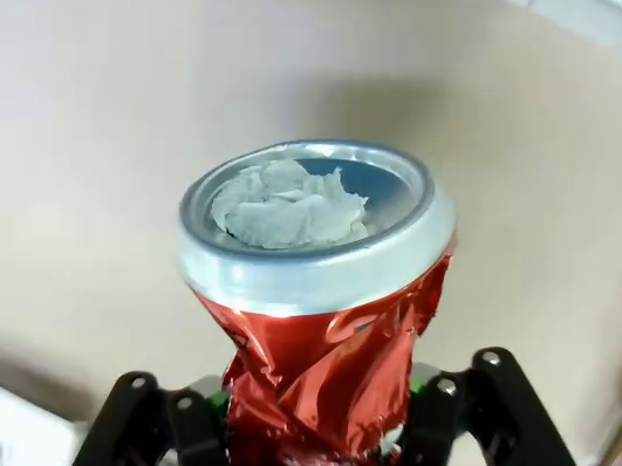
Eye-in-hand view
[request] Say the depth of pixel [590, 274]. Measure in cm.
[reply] 18.8 cm
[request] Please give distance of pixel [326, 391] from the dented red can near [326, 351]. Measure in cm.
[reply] 1.0 cm
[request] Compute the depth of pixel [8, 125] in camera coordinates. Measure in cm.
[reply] 17.7 cm
